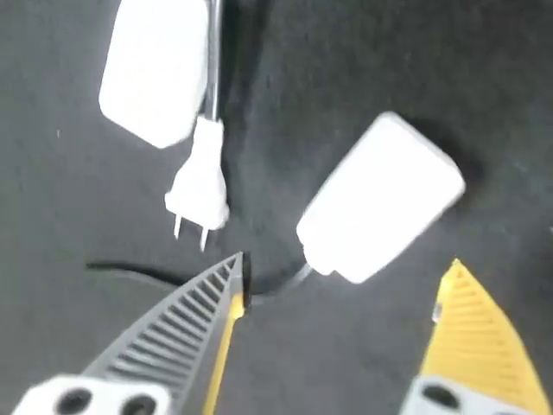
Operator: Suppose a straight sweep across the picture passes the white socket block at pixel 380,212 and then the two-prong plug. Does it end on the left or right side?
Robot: left
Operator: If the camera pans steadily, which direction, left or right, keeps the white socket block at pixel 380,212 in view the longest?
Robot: right
